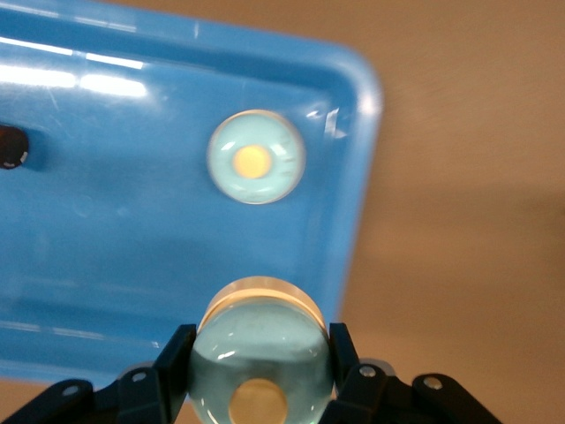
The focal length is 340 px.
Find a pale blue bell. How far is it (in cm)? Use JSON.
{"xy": [260, 376], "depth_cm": 11.8}
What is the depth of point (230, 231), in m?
0.257
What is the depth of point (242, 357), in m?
0.120
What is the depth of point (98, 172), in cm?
24.5
